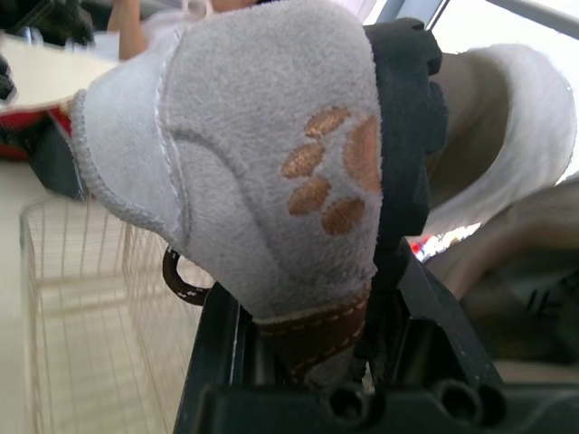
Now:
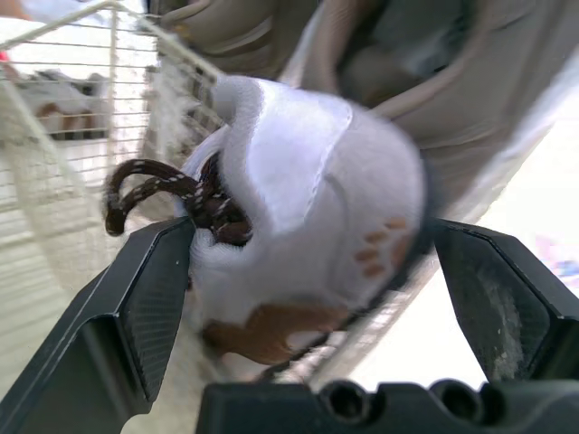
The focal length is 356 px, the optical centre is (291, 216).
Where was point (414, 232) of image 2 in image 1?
moved
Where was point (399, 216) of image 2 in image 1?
moved
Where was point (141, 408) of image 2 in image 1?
on the gripper
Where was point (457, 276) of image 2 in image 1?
on the gripper
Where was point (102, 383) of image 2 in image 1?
on the gripper
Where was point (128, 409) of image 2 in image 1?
on the gripper
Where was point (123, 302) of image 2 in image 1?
on the gripper
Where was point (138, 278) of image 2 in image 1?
on the gripper
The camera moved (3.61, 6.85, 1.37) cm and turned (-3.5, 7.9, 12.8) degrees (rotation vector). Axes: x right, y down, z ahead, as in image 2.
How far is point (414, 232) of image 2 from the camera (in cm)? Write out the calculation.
In image 1: it moved, so can't triangulate
Estimated depth ≈ 8.9 cm
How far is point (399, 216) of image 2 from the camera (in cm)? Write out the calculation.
In image 1: it moved, so can't triangulate
Estimated depth ≈ 8.9 cm
